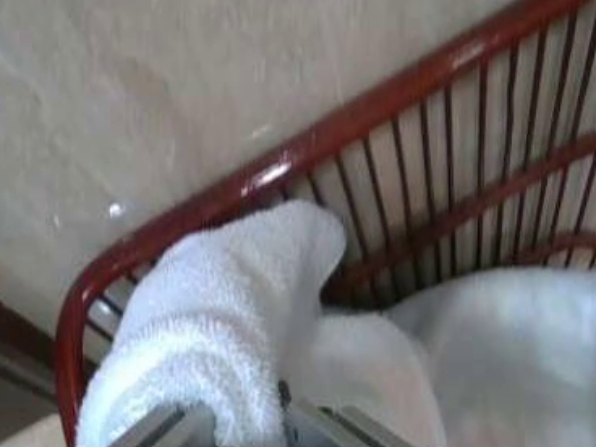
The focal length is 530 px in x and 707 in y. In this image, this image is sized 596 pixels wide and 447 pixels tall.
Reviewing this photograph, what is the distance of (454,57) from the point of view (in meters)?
0.303

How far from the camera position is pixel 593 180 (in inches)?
17.44

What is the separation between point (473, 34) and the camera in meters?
0.302

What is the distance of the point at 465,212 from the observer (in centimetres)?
41.7

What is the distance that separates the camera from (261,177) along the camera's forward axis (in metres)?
0.309
